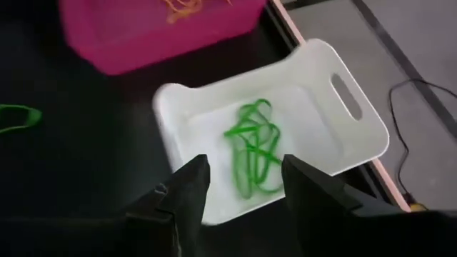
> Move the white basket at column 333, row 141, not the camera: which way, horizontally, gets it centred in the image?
Left.
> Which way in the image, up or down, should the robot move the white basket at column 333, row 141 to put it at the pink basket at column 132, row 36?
Up.
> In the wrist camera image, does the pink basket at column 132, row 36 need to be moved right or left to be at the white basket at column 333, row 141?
Right.
